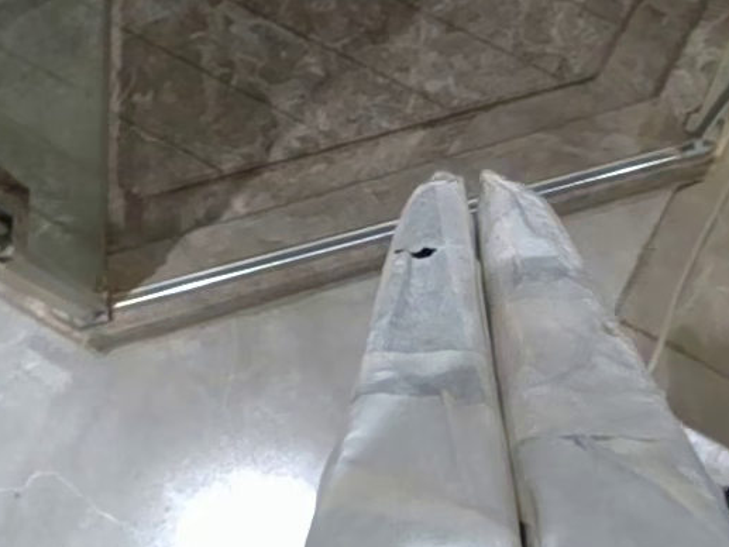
the point at (x=633, y=109) z distance from camera:
83.9 centimeters
the point at (x=358, y=58) z distance from camera:
87.2 centimeters
the point at (x=117, y=413) z distance from camera:
82.9 centimeters
the point at (x=616, y=27) z distance from camera:
87.4 centimeters
